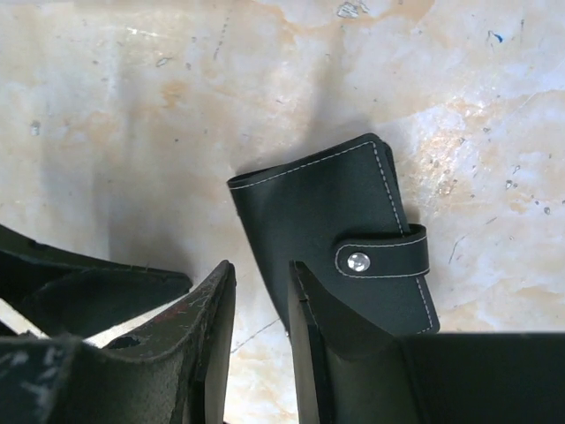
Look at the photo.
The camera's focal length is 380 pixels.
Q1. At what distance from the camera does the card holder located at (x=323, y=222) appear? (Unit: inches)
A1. I'd say 6.8 in.

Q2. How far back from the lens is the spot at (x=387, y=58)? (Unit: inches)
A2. The depth is 6.3 in.

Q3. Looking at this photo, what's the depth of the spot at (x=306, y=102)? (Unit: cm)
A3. 17.2 cm, roughly.

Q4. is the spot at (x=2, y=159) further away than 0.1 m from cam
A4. Yes.

